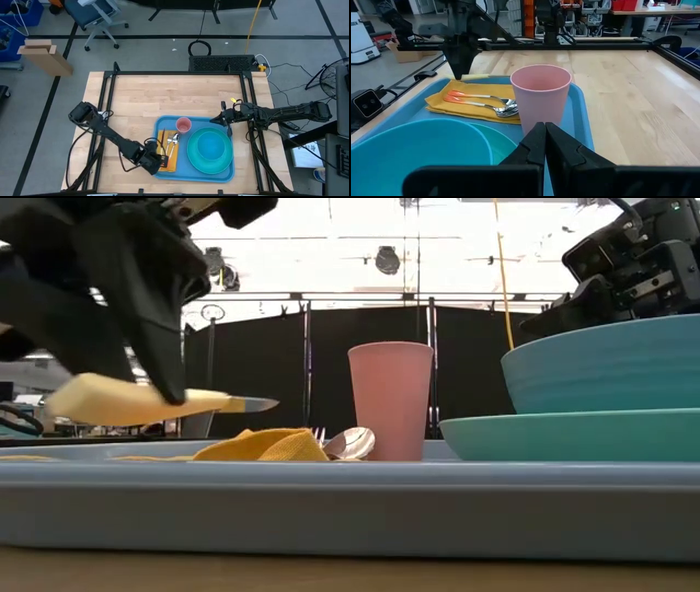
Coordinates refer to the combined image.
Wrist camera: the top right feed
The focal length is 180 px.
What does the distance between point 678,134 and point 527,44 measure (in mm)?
504

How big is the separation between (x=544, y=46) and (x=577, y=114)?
38.7 cm

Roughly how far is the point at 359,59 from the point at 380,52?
1.657 feet

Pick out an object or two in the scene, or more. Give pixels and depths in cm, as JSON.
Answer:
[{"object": "cup", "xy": [541, 95], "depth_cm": 21.0}]

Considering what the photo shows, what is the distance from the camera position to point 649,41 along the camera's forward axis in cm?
61.1

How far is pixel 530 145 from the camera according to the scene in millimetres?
73

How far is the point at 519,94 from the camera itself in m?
0.22

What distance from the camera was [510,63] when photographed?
0.55 metres

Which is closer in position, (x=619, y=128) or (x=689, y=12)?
(x=619, y=128)

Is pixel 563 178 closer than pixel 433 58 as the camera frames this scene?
Yes

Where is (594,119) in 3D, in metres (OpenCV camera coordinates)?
(0.124, 0.036, 0.317)

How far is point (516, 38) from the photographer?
0.79 metres

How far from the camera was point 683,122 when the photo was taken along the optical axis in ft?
0.99

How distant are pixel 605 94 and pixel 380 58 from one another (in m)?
3.75

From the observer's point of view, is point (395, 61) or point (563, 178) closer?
point (563, 178)

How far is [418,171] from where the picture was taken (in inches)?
1.34

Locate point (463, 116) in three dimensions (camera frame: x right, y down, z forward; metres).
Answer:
(-0.119, 0.034, 0.334)

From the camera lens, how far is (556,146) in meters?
0.07
